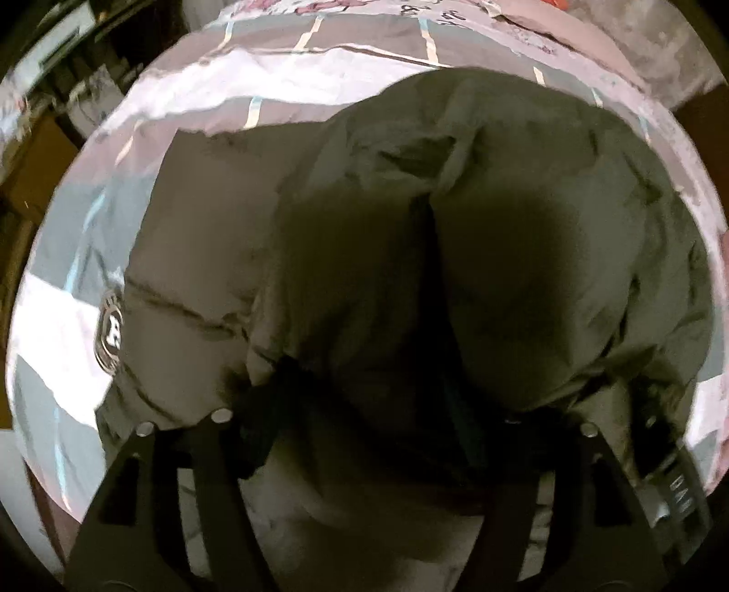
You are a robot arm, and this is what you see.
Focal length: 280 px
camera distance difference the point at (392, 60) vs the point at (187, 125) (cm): 4.1
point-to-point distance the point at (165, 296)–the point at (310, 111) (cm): 22.1
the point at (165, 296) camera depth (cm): 14.3
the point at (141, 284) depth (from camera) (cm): 14.4
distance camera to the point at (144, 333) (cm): 13.9
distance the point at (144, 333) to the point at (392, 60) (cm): 40.6
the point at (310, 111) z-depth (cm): 24.0
